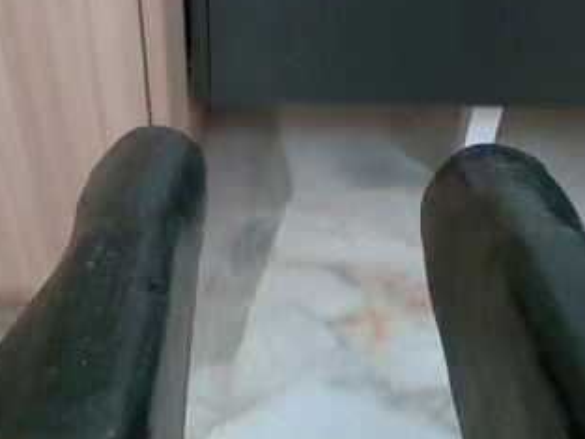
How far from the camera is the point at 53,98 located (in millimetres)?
593

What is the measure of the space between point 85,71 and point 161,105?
68mm

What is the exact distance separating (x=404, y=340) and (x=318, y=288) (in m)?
0.118

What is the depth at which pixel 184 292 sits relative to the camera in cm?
8.2

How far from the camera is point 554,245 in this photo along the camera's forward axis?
76 millimetres

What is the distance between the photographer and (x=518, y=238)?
7.9 cm

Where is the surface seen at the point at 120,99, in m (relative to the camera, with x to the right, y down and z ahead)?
(-0.140, -0.096, 0.598)

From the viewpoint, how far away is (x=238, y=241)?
957 millimetres

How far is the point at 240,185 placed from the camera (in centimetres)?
102.9

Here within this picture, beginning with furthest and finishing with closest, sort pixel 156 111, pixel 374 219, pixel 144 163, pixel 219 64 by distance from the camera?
pixel 374 219
pixel 219 64
pixel 156 111
pixel 144 163

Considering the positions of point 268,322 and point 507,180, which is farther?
point 268,322

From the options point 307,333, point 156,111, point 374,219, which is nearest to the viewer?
point 156,111

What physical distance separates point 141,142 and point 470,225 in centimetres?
4.3

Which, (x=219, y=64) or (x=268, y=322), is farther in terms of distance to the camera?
(x=268, y=322)

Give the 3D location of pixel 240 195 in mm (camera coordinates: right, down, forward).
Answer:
(-72, -33, 1018)

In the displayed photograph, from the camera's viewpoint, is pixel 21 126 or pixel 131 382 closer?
pixel 131 382

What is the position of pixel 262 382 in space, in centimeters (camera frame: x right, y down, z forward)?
(-3.3, 17.3, 81.9)

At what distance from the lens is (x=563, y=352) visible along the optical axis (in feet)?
0.215

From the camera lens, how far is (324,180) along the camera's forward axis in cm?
105.2

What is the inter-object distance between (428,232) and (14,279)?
0.707 meters

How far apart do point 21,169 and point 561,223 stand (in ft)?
2.049

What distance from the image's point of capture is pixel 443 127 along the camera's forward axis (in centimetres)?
115.6

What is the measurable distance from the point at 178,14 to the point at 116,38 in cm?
13.7
